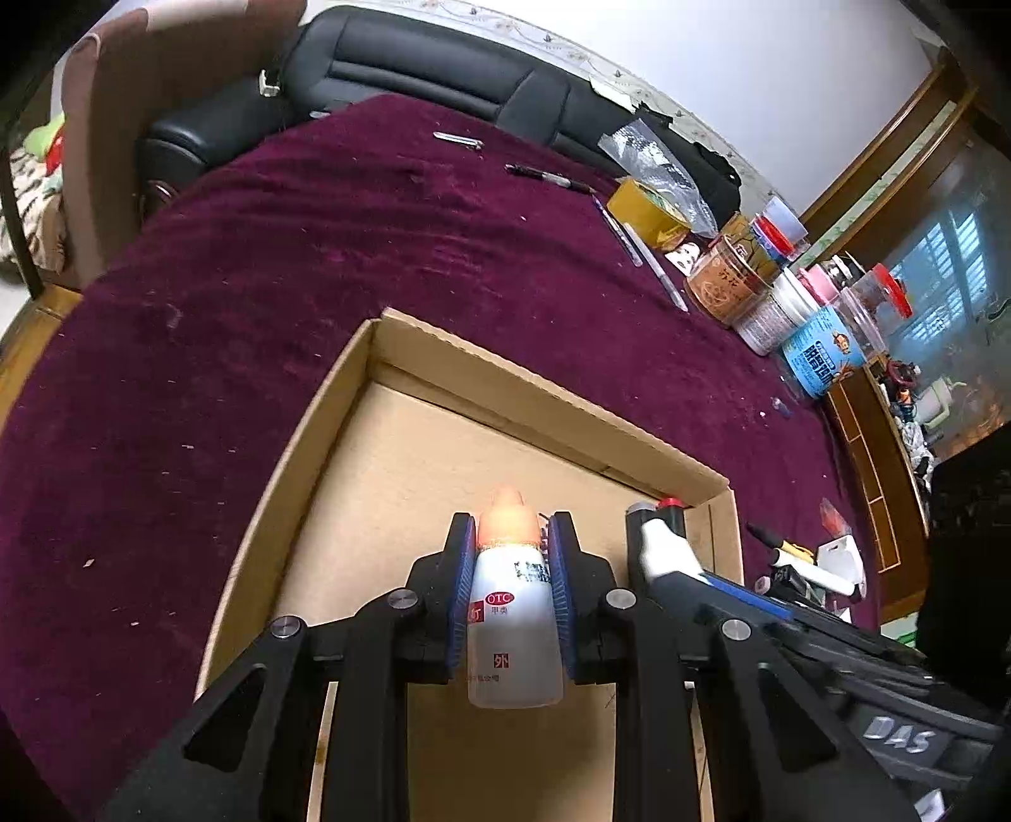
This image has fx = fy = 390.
Express, in the camera's frame, the shift needed to bring the cardboard box @ <543, 404> to the location of the orange cap @ <508, 523>: left/right, up/down, forward/back. (in mm) Positive means left and up and forward. Format: JSON
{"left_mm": 15, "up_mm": -38, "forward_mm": -55}

In the robot's view, is the orange cap @ <508, 523> wider than 7 millimeters? Format: JSON
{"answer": true}

